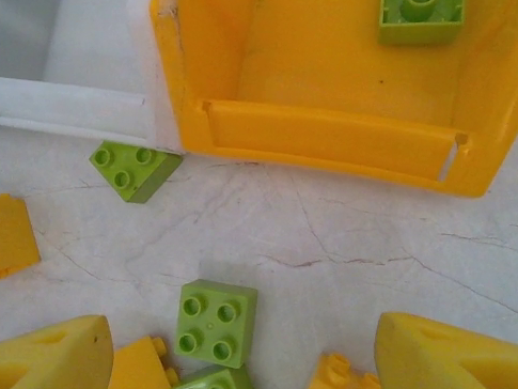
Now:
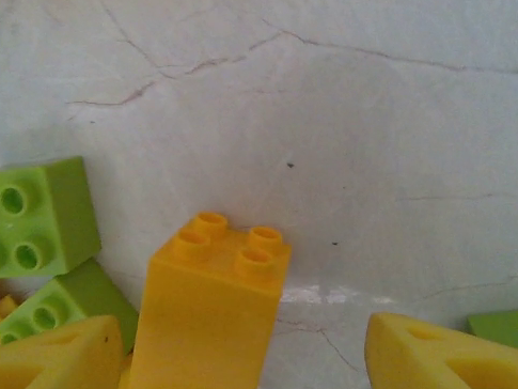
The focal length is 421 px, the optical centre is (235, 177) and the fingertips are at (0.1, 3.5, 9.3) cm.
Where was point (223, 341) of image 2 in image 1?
out of view
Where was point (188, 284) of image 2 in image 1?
out of view
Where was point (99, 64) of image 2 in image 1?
[289, 239]
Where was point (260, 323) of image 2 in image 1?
out of view
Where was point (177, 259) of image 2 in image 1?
[328, 383]
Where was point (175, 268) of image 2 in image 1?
out of view
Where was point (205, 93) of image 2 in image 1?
[353, 277]
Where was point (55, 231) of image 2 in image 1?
[241, 338]
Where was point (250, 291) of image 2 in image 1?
out of view
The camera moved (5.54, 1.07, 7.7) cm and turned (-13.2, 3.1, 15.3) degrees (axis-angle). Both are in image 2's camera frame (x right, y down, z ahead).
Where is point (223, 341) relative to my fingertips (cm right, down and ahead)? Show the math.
Match in image 1: out of view, so can't triangulate
Depth by eye: about 9.7 cm
Right of the camera = (x - centre x) * depth / focal length = (223 - 235) * 9.7 / 421 = -0.3 cm
Down from the camera = (y - centre y) * depth / focal length = (341 - 177) * 9.7 / 421 = 3.8 cm
From the fingertips = (right, down, depth) - fingertips = (-0.3, 3.8, 9.7) - (0.1, 3.5, 9.3) = (-0.4, 0.3, 0.4) cm
Would the fingertips close on that exact spot? yes
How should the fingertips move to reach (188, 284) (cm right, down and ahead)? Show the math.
Match in image 1: out of view, so can't triangulate
Depth by eye: about 9.6 cm
Right of the camera = (x - centre x) * depth / focal length = (188 - 235) * 9.6 / 421 = -1.1 cm
Down from the camera = (y - centre y) * depth / focal length = (284 - 177) * 9.6 / 421 = 2.4 cm
From the fingertips = (right, down, depth) - fingertips = (-1.1, 2.4, 9.6) - (0.1, 3.5, 9.3) = (-1.2, -1.1, 0.3) cm
Would the fingertips close on that exact spot? maybe
